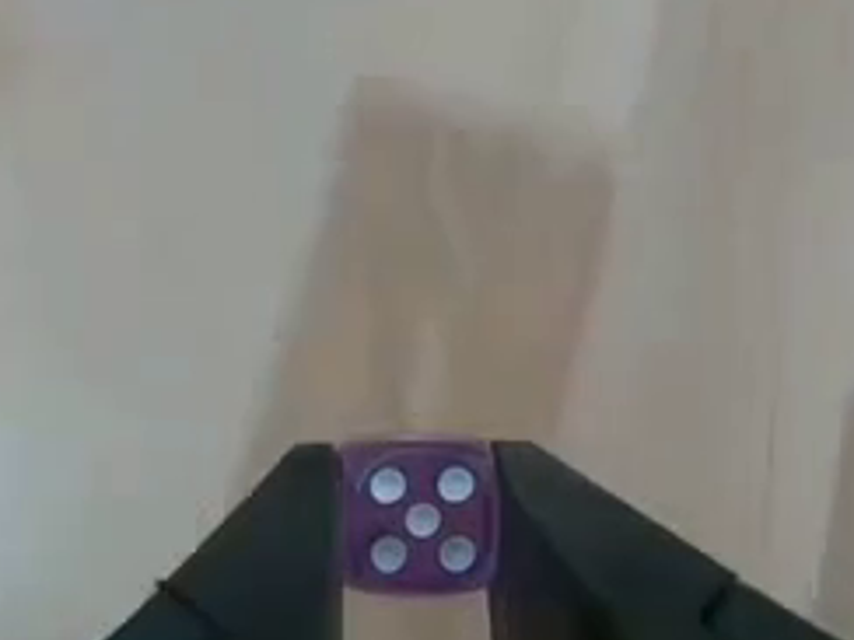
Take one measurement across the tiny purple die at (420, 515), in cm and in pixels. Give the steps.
Real size ≈ 1.4 cm
Endpoints: (420, 438), (420, 592)
Size in pixels = 592 - 438 = 154 px
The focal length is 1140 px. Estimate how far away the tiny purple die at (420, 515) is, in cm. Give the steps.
Distance from the camera = focal length · real size / size in pixels = 1140 · 1.4 / 154 = 10.4 cm
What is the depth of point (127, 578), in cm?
16.7
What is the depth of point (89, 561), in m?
0.17
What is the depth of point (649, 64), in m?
0.19
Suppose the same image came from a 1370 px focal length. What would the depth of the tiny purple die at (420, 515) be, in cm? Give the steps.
Distance from the camera = focal length · real size / size in pixels = 1370 · 1.4 / 154 = 12.5 cm
